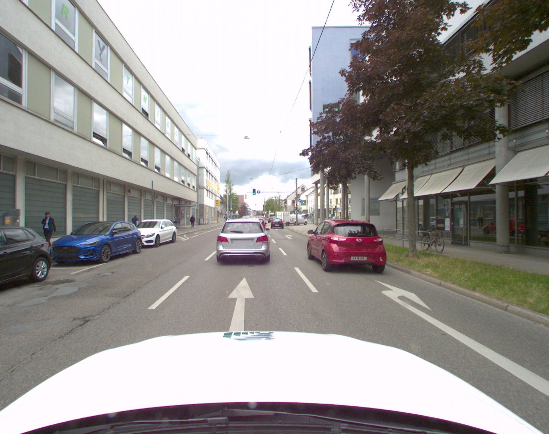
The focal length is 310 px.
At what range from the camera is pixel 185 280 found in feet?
23.8

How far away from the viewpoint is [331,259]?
8310mm

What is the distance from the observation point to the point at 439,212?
23026 millimetres

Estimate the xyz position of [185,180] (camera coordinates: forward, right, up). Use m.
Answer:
(38.87, -11.64, 4.62)

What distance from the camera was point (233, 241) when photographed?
9.40 metres

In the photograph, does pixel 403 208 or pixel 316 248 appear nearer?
pixel 316 248

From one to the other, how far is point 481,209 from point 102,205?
2525 centimetres

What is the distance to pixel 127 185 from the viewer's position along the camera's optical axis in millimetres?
22398

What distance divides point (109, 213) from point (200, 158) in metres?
34.6

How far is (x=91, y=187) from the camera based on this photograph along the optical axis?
1728 centimetres

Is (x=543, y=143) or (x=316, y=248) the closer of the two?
(x=316, y=248)

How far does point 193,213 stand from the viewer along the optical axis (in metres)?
47.8

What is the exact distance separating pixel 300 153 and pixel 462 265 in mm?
14839

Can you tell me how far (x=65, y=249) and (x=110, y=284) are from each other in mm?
4122

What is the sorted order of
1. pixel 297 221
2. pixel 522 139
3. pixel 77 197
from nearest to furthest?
pixel 522 139, pixel 77 197, pixel 297 221

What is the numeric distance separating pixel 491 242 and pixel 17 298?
57.0 feet

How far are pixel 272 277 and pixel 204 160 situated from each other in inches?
1901

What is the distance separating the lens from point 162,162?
2871 cm

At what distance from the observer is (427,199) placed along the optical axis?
2084 centimetres

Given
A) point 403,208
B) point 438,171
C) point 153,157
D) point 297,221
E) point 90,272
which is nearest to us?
point 90,272

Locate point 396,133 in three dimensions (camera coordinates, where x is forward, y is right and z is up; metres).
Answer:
(10.43, 3.87, 2.65)

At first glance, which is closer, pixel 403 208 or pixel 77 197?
pixel 77 197

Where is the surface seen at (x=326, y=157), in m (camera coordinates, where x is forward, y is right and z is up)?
(19.95, 3.17, 3.75)
